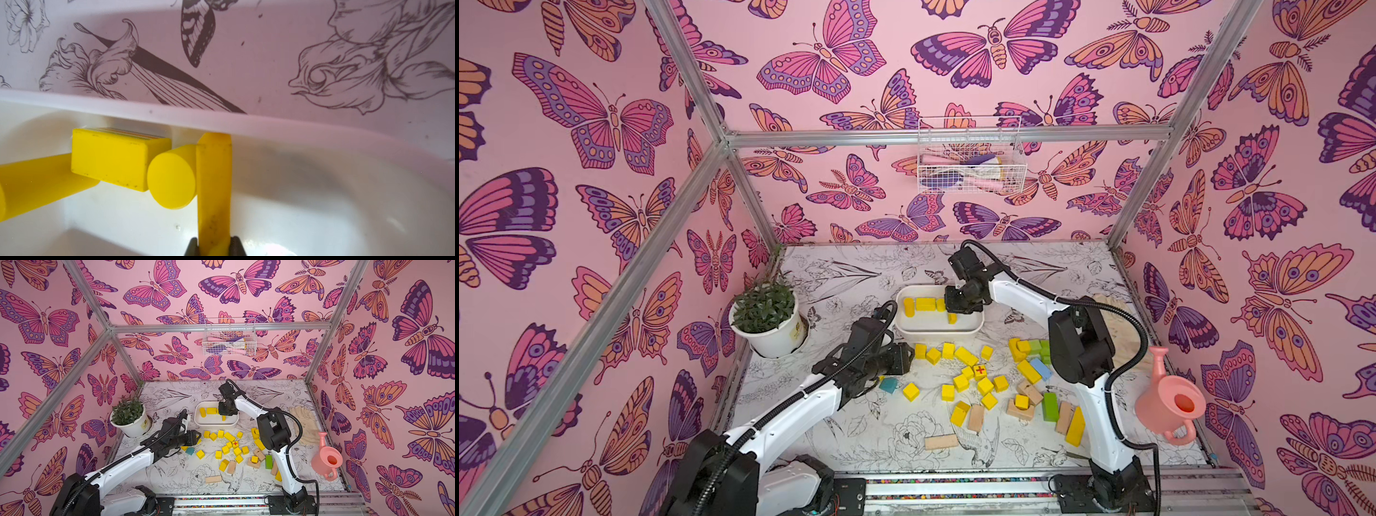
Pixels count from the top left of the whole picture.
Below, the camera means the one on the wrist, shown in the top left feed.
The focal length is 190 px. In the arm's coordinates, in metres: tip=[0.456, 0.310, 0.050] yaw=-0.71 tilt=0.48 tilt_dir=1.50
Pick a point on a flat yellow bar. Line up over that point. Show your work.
Flat yellow bar: pixel (213, 187)
Where the gripper would land: (214, 248)
Gap right in the image ~ 0.003 m
Gap up in the image ~ 0.034 m
Image right, in the arm's axes = (cos(yaw), sin(yaw)) = (cos(-0.71), sin(-0.71)) = (0.758, -0.652)
Image up, in the arm's axes = (-sin(yaw), cos(yaw)) = (0.652, 0.758)
Move = gap right * image right + gap up * image up = 0.003 * (0.758, -0.652) + 0.034 * (0.652, 0.758) = (0.024, 0.024) m
Goal = tip + move = (0.456, 0.310) + (0.024, 0.024) = (0.480, 0.334) m
Distance to move = sqrt(0.024**2 + 0.024**2) = 0.034 m
Lined up to begin with (within 0.02 m)? 0.034 >= 0.02, so no
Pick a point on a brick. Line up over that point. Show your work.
Brick: pixel (114, 157)
Where the gripper would land: (214, 248)
Gap right in the image ~ -0.064 m
Gap up in the image ~ 0.040 m
Image right, in the arm's axes = (cos(yaw), sin(yaw)) = (cos(-0.71), sin(-0.71)) = (0.758, -0.652)
Image up, in the arm's axes = (-sin(yaw), cos(yaw)) = (0.652, 0.758)
Move = gap right * image right + gap up * image up = -0.064 * (0.758, -0.652) + 0.040 * (0.652, 0.758) = (-0.022, 0.072) m
Goal = tip + move = (0.456, 0.310) + (-0.022, 0.072) = (0.434, 0.382) m
Distance to move = sqrt((-0.022)**2 + 0.072**2) = 0.075 m
Lined up to begin with (within 0.02 m)? 0.075 >= 0.02, so no
